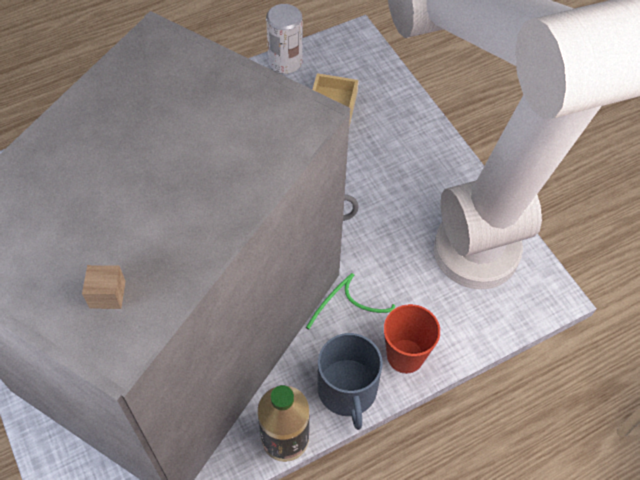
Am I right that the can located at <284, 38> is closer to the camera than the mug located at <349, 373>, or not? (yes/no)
No.
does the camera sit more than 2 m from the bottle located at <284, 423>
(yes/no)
No.
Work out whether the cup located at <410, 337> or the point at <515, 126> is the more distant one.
The cup located at <410, 337>.
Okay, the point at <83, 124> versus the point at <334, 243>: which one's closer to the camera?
The point at <83, 124>.
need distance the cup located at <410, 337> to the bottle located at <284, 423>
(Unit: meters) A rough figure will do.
Roughly 0.3 m.
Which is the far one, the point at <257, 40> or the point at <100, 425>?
The point at <257, 40>.
